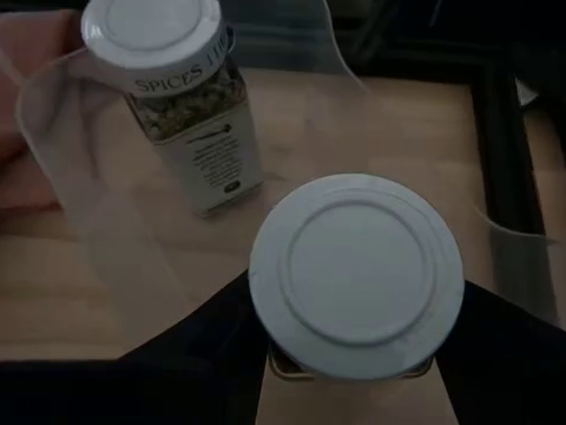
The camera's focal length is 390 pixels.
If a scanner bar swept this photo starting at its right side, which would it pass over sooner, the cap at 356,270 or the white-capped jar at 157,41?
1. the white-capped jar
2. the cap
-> 2
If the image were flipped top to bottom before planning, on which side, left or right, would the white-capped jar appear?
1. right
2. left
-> 2
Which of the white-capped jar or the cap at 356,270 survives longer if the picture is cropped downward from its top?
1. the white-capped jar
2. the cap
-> 2
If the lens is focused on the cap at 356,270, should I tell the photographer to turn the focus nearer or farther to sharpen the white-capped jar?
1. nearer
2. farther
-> 2
